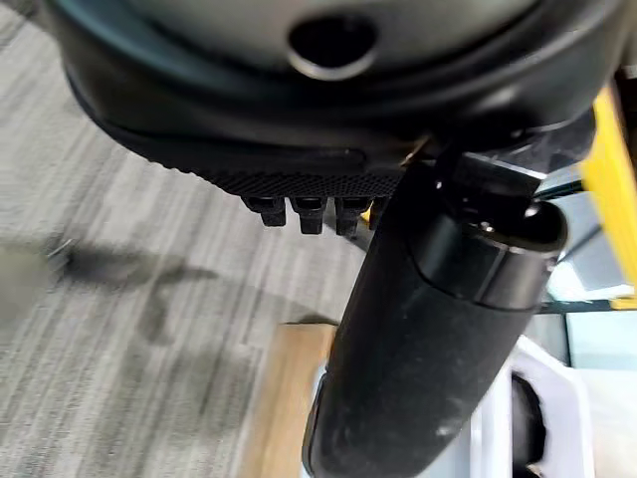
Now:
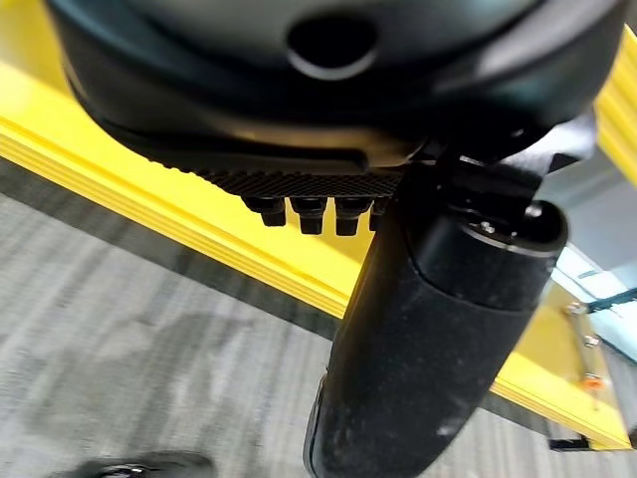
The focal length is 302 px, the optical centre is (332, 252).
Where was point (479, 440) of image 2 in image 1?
hidden
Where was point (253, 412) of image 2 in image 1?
[165, 209]
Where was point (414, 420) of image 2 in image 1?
on the gripper
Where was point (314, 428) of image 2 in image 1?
on the gripper
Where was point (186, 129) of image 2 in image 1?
on the gripper
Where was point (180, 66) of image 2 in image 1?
on the gripper
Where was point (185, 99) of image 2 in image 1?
on the gripper
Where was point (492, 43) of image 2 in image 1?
on the gripper
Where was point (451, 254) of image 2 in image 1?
on the gripper
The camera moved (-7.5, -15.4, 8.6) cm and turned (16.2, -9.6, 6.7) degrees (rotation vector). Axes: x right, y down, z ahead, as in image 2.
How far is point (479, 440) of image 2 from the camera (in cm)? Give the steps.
Same point in image 1: hidden, so can't triangulate
Estimated depth ≈ 73.6 cm
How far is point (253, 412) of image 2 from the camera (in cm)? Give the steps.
Same point in image 1: (165, 209)
Lens distortion: small
With the camera's turn undone = (165, 209) rotated by (-16.2, 9.6, -6.7) degrees = (226, 311)
Shift in y = 311 - 412 = -101 px
Pixels from centre = 311 - 252 = 59 px
Depth = (focal length · move down - pixels from centre · move ahead) / shift = (302 · (-15.4) - 59 · 8.6) / (-101) = (-4650.8 - 507.4) / (-101) = -5158.2 / (-101) = 51.1 cm
